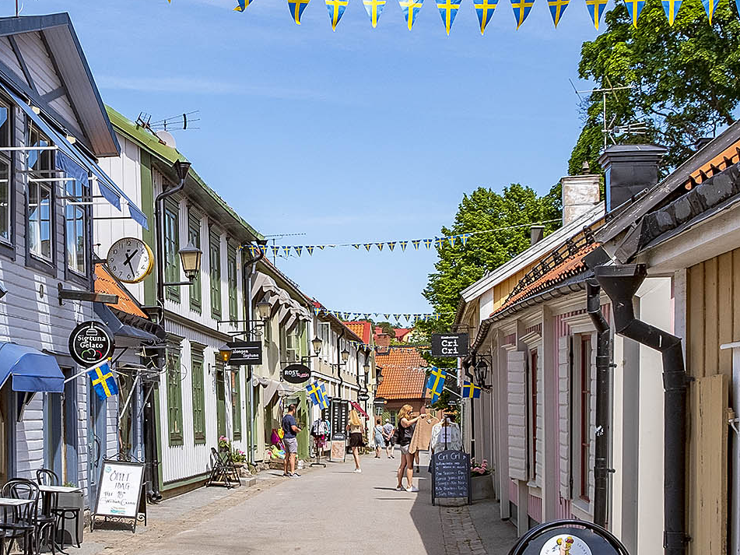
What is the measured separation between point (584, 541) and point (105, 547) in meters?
10.8

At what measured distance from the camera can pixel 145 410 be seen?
75.9 ft

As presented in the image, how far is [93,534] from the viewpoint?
18.3 meters

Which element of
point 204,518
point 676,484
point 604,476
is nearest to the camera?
point 676,484

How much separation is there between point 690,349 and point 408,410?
1203 inches

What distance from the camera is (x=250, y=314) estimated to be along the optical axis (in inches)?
1455

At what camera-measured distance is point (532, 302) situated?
1500 centimetres

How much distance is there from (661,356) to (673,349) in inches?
47.4

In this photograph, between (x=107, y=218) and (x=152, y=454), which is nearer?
(x=107, y=218)

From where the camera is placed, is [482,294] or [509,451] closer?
[509,451]

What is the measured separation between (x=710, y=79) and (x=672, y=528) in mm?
19769

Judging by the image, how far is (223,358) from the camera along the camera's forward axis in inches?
1228

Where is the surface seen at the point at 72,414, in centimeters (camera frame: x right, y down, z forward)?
(-410, 190, 1874)

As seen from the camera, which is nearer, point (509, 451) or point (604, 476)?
point (604, 476)

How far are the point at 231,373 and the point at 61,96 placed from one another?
627 inches

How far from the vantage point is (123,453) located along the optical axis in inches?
864

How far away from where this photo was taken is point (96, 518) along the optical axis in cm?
1869

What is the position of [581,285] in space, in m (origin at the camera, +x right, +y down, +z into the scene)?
(1.84, 0.06, 12.09)

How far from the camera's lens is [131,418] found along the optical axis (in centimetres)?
2232

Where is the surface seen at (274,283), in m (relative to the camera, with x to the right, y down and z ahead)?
(-2.86, 0.19, 40.73)

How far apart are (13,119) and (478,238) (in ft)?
120

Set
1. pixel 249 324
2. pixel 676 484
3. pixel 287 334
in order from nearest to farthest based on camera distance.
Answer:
pixel 676 484, pixel 249 324, pixel 287 334

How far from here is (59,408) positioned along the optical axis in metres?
18.1
